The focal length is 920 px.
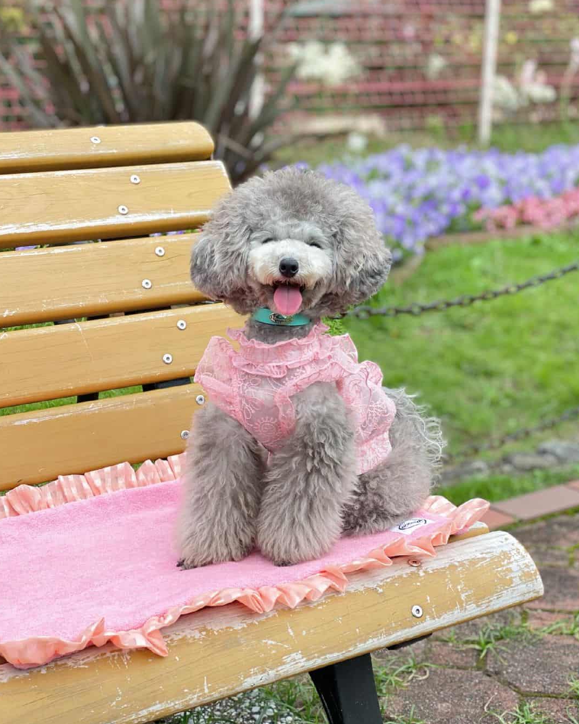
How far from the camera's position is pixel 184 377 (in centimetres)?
240

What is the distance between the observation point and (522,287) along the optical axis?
3.12 meters

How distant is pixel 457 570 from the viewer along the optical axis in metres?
1.64

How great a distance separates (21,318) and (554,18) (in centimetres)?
904

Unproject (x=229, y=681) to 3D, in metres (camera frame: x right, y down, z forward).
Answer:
(-0.09, 0.50, 1.43)

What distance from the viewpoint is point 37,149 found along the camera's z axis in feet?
7.91

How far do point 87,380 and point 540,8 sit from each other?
8688 mm

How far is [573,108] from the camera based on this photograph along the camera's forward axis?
9749mm

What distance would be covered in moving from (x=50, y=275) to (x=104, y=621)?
1090mm

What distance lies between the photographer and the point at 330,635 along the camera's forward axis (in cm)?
151

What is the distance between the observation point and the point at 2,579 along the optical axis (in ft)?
5.69

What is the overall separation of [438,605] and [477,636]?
0.93 m

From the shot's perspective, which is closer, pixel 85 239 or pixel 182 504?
pixel 182 504

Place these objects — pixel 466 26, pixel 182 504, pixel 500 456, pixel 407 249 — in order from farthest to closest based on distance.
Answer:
pixel 466 26
pixel 407 249
pixel 500 456
pixel 182 504

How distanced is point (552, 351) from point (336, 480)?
3.35 metres

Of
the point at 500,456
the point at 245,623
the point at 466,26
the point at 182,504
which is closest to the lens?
the point at 245,623

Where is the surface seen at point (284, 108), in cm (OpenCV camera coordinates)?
(-3, -148, 536)

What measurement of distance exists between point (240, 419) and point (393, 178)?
15.2ft

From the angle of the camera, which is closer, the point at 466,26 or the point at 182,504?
the point at 182,504

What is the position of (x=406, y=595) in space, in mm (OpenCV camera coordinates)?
(202, 403, 1588)

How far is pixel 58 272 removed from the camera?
90.2 inches

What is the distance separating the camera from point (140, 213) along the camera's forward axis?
246 cm
